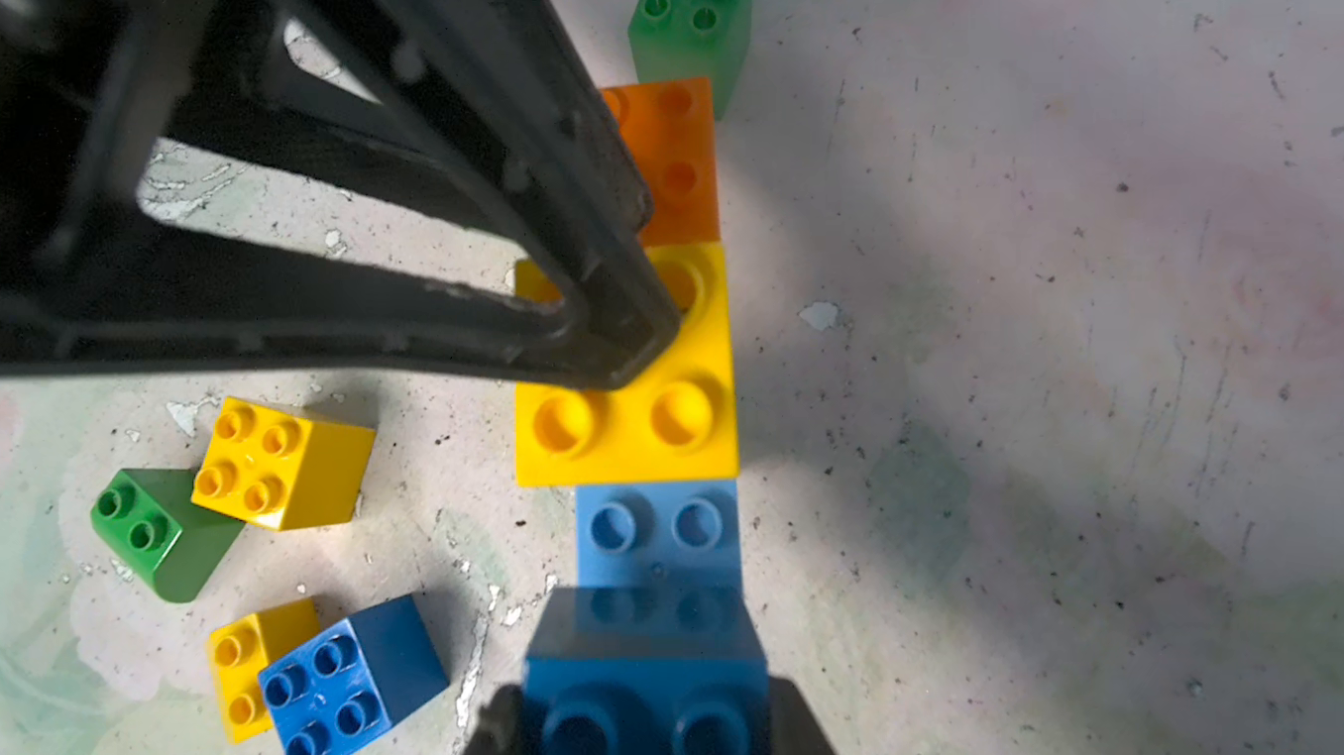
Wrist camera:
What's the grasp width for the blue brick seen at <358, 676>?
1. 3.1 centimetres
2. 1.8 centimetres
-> 1
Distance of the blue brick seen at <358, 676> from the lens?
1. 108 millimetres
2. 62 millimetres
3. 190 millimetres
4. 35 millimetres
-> 3
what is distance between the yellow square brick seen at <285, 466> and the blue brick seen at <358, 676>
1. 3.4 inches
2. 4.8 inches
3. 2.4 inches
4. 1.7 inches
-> 3
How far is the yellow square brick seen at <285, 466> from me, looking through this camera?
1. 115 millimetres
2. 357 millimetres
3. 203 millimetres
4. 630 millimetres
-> 3
